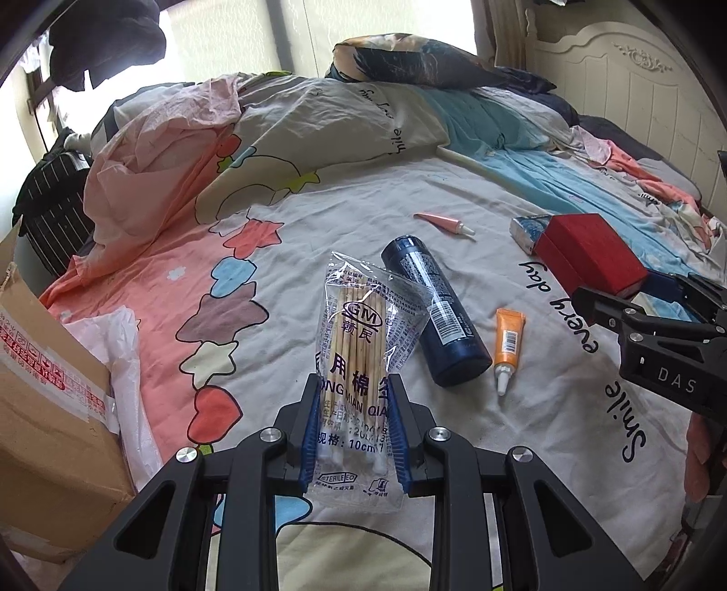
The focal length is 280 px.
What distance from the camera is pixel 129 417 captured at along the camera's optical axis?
156mm

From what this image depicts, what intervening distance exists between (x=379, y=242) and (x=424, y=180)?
0.166 meters

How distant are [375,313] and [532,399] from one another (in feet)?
0.420

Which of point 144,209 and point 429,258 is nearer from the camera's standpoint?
point 429,258

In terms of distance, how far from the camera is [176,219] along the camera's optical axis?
14.97 inches

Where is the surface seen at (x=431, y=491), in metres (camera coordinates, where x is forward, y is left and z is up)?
(0.066, -0.022, -0.051)

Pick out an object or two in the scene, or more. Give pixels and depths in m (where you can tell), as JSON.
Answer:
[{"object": "orange tube", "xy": [508, 343], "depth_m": 0.171}, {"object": "cardboard box", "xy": [50, 409]}, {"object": "dark blue bottle", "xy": [434, 312]}, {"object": "pink tube", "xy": [443, 223], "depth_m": 0.281}, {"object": "white plastic bag", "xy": [123, 359], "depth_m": 0.184}]

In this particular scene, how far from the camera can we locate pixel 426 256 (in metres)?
0.222

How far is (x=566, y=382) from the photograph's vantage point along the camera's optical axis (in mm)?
154

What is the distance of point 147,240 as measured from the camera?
1.170 feet

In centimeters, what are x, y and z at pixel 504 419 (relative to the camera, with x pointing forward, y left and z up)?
(15.0, -9.7, -6.8)

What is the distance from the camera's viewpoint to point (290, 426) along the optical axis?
85 millimetres

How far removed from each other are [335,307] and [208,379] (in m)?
0.145

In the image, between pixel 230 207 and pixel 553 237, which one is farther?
pixel 230 207

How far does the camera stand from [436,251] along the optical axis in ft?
0.854

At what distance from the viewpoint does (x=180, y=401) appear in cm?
18.8

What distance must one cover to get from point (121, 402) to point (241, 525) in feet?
0.691

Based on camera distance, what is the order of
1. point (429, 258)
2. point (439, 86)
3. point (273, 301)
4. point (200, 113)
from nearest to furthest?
1. point (429, 258)
2. point (273, 301)
3. point (200, 113)
4. point (439, 86)
